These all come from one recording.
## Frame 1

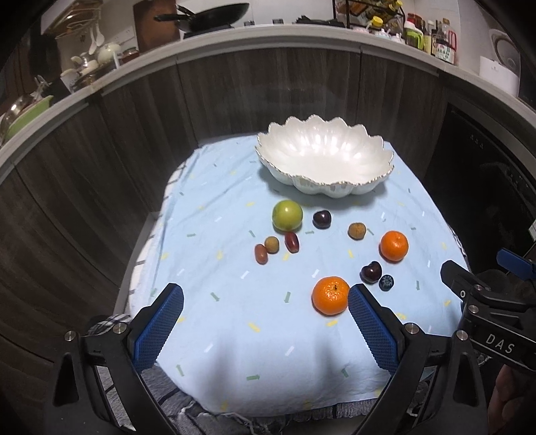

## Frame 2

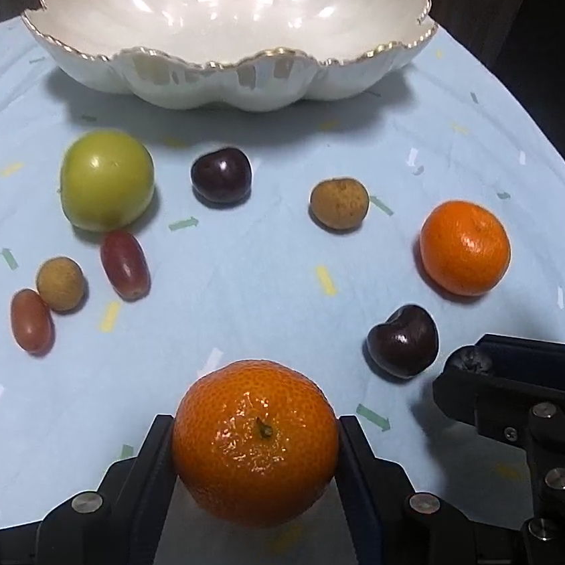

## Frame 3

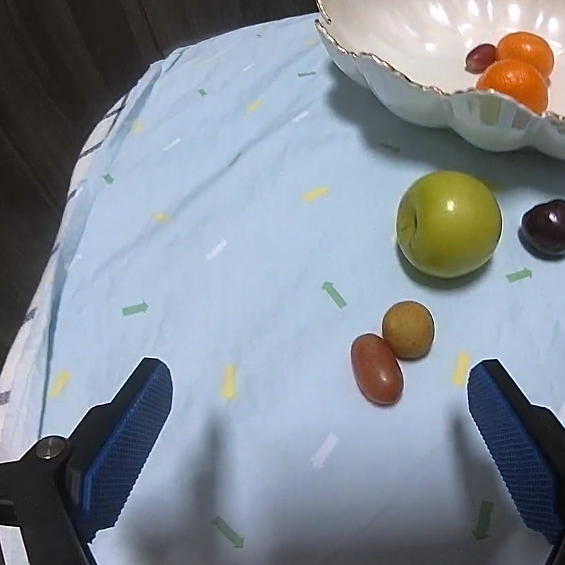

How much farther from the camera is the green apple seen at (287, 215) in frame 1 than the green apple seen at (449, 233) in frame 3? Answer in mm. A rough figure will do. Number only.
136
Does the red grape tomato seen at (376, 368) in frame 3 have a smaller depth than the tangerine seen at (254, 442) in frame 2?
No.
